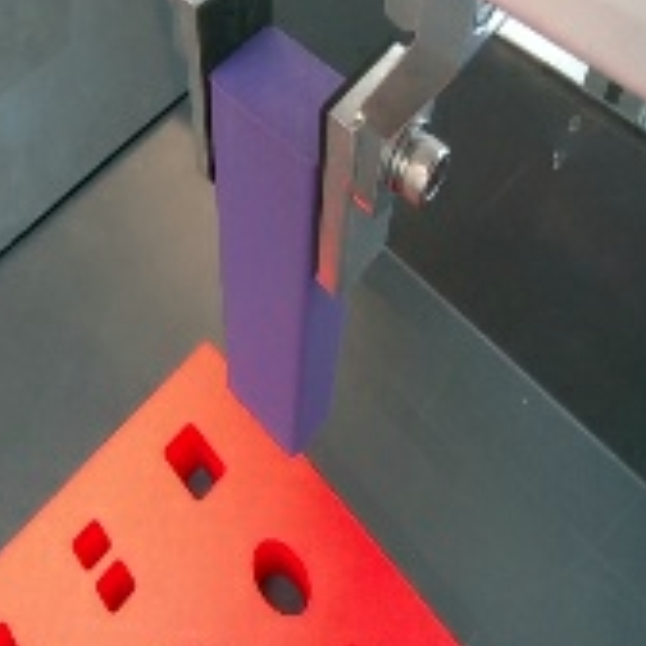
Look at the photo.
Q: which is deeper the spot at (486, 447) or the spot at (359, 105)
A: spot at (486, 447)
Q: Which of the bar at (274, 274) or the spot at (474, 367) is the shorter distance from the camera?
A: bar at (274, 274)
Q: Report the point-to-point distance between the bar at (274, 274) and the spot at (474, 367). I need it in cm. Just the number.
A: 32.7
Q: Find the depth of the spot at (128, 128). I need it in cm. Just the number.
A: 53.4
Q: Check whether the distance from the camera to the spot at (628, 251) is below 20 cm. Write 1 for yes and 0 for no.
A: 0
